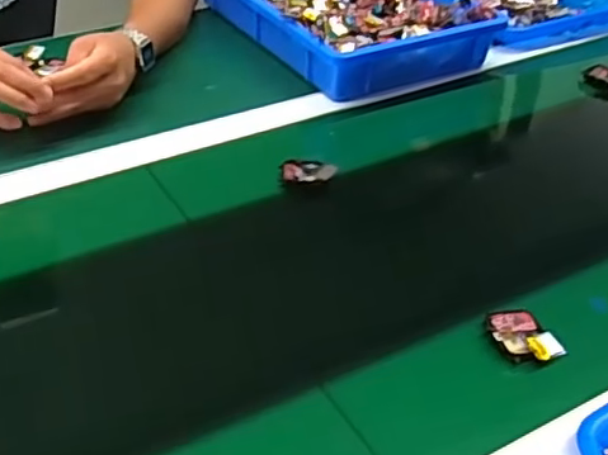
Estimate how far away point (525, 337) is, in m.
0.515
